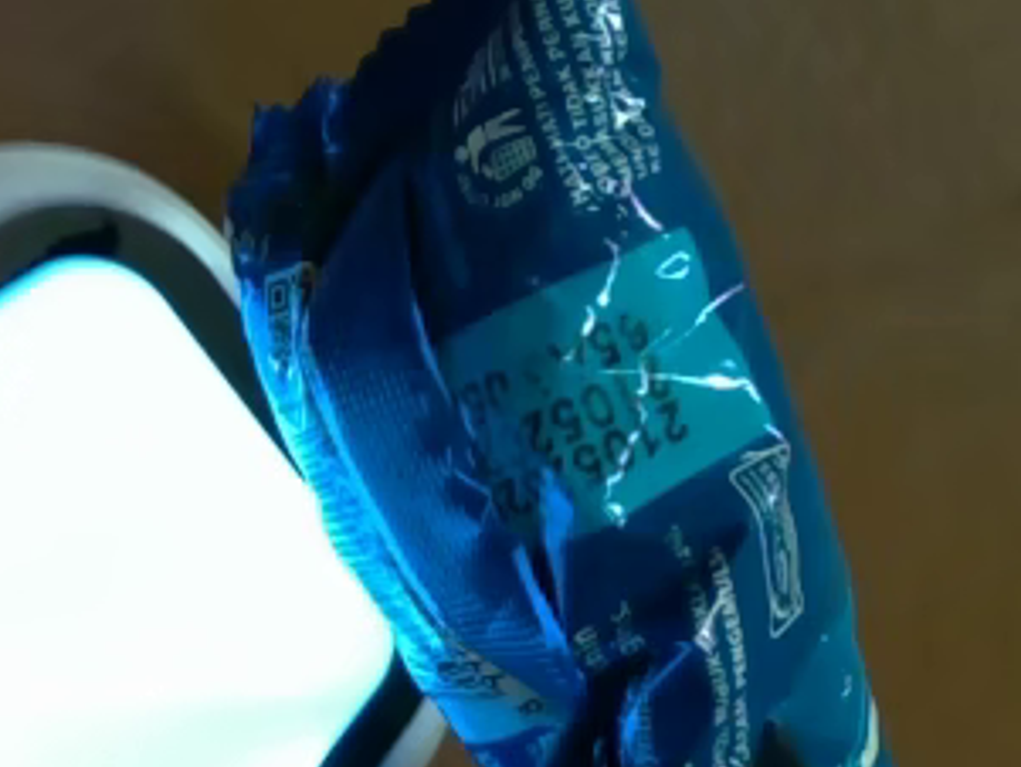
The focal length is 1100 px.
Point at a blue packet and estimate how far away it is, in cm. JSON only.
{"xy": [527, 388], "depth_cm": 8.4}
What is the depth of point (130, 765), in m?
0.111
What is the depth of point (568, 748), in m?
0.085
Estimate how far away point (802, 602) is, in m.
0.091
